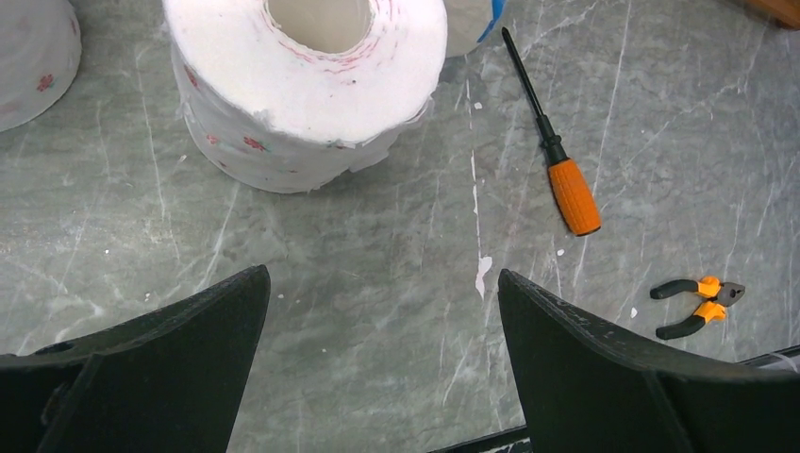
Q: With the camera turning rightward, would whatever is at the centre of the current view leave the shot later or earlier than the white paper towel roll seen at (40, 33)?
Options: earlier | later
A: later
Q: Of the two sideways gaps around the white paper towel roll seen at (40, 33), is the gap to the left border the smaller one?
Options: yes | no
A: yes
Q: Which would a tape measure from the camera show a smaller reading for, the orange screwdriver seen at (571, 189) or the white paper towel roll seen at (40, 33)?
Options: the white paper towel roll | the orange screwdriver
A: the white paper towel roll
Q: If arms enter from the left and right edges of the photo and the nearer arm always does the grasp, should the left arm take the orange screwdriver seen at (571, 189)?
Options: yes | no
A: no
Q: From the camera's view, which side of the orange screwdriver seen at (571, 189), right or left, is farther from the gripper?
Options: left | right
A: right
